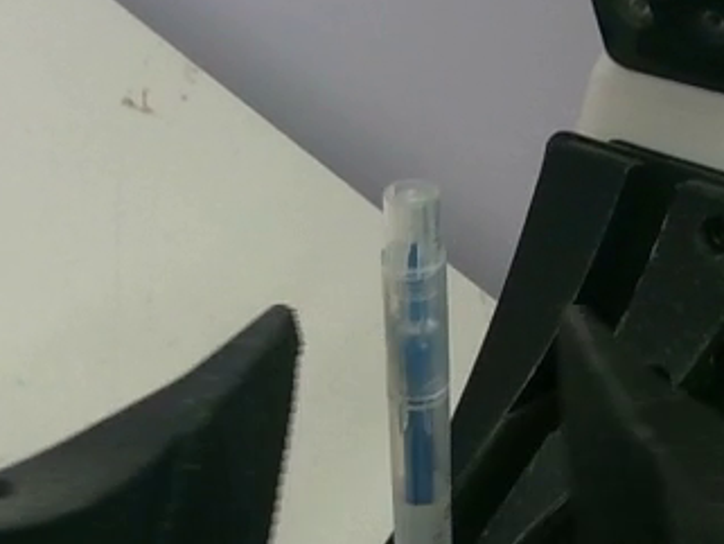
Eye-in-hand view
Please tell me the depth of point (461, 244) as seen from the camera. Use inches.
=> Somewhere near 32.1 inches.
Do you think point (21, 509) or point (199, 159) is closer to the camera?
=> Point (21, 509) is closest.
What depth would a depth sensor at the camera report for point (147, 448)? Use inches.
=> 3.6 inches or so.
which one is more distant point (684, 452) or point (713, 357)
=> My answer is point (713, 357).
